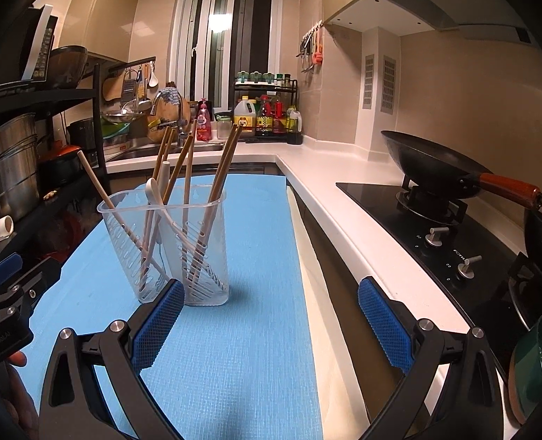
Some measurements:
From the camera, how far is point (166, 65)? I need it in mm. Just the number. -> 1041
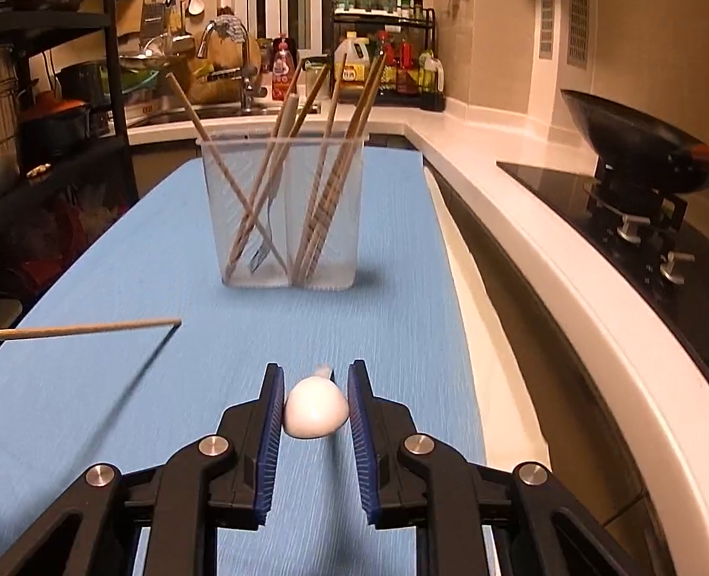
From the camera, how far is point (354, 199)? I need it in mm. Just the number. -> 338
